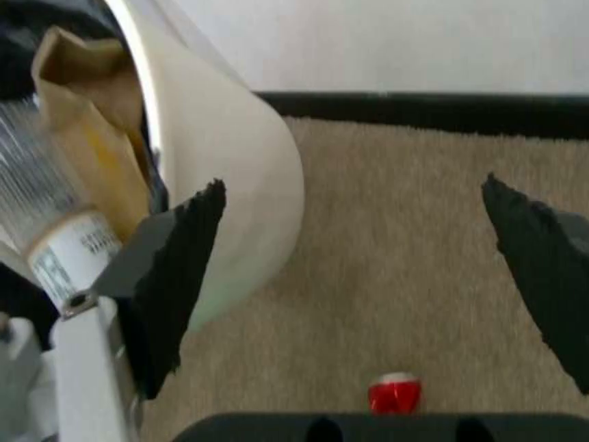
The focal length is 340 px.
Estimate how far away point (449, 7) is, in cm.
36.9
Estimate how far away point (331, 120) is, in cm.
62.9
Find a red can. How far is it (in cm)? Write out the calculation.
Pixel: (395, 393)
Edges: (368, 393), (421, 393)
Apparent size = 421 - 368 = 53 px
Real size: about 5.4 cm
Depth = focal length * real size / apparent size = 340 * 5.4 / 53 = 34.6 cm
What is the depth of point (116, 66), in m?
0.245
